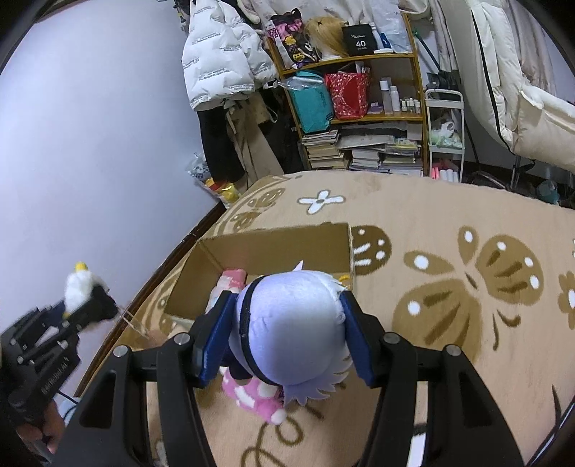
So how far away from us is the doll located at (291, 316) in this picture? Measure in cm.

About 9.6 cm from the camera.

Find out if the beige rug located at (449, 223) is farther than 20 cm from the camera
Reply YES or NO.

YES

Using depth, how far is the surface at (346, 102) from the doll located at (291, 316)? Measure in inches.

approx 44.2 in

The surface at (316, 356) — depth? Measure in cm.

It's about 9.3 cm away.

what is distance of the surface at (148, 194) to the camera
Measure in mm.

It's roughly 1034 mm from the lens.

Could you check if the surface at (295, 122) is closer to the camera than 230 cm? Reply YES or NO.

YES

